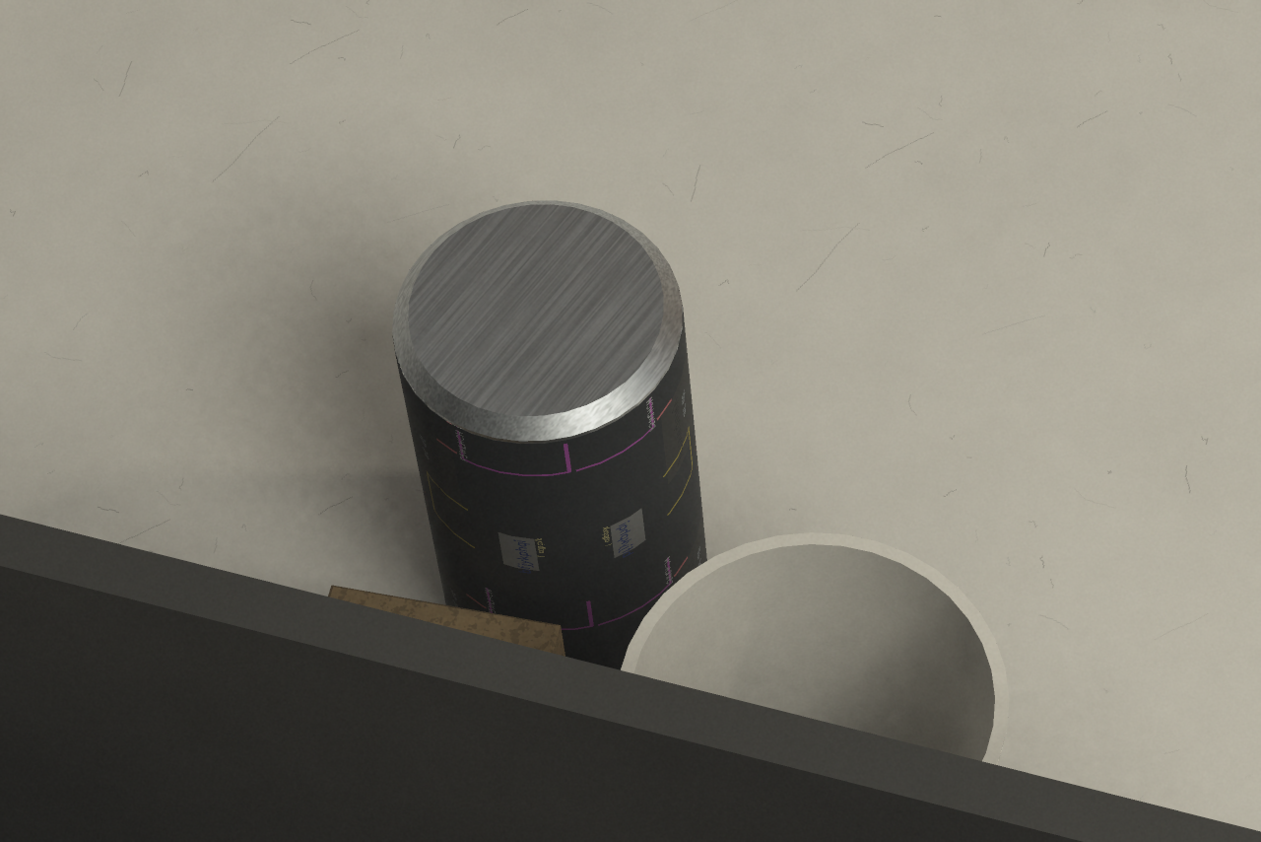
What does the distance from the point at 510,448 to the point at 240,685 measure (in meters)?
0.139

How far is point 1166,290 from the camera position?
42.26 inches

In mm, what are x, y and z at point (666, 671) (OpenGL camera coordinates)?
(8, -55, -910)

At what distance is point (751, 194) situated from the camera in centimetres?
109.9

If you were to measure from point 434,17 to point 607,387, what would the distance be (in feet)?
0.803

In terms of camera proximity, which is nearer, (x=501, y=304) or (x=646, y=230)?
(x=501, y=304)

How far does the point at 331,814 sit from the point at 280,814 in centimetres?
1.4

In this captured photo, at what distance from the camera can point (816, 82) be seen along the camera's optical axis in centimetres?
111.7

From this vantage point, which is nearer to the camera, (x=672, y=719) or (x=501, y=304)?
(x=672, y=719)

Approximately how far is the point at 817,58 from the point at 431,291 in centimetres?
21.8

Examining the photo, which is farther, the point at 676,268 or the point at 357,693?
the point at 676,268

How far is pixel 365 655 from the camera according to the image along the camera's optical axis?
30.51 inches

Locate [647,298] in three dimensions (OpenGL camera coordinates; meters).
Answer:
(0.004, 0.028, -0.934)

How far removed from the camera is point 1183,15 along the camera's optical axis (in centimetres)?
112.2

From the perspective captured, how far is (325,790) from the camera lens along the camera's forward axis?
829 millimetres

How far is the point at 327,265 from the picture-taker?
1095 mm

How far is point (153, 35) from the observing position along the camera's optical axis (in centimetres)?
114.1
